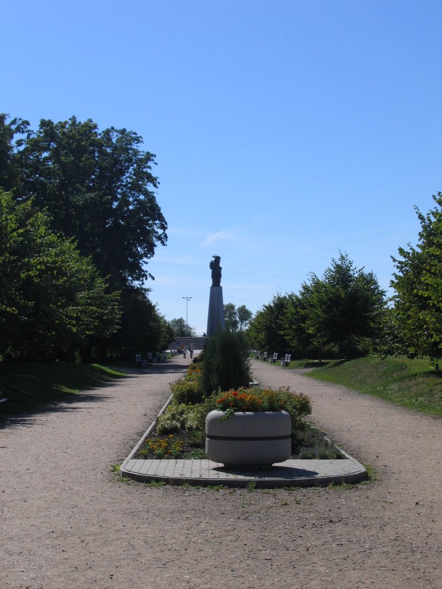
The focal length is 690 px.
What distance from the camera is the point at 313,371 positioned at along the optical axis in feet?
131

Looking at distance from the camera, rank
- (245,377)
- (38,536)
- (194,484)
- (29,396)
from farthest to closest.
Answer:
(29,396) → (245,377) → (194,484) → (38,536)

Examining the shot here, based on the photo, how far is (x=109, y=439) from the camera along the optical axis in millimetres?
12602

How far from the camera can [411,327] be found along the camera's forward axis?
842 inches

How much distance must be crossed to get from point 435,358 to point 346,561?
19.1 m

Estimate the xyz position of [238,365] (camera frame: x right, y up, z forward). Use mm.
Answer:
(420, -1700, 16422)

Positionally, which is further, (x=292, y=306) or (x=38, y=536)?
(x=292, y=306)

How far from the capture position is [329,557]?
211 inches

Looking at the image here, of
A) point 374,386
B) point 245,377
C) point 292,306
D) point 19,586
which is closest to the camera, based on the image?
point 19,586

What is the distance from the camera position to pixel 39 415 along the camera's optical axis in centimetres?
1764

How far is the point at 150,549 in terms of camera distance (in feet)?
18.2

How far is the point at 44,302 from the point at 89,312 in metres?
9.90

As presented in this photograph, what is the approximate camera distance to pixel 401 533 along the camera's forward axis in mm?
6051

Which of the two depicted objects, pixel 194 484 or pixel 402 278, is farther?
pixel 402 278

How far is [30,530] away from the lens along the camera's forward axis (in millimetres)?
6141

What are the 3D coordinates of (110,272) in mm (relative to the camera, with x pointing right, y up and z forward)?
(-7991, 1598, 49531)

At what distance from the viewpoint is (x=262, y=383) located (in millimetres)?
28656

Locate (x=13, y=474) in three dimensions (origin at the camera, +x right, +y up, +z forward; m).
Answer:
(-2.73, -2.36, 9.02)

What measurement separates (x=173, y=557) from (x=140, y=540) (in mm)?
566

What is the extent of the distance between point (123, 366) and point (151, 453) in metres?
41.2

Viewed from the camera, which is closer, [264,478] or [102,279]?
[264,478]

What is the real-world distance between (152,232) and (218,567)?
1998 inches

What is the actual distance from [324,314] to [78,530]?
106 ft
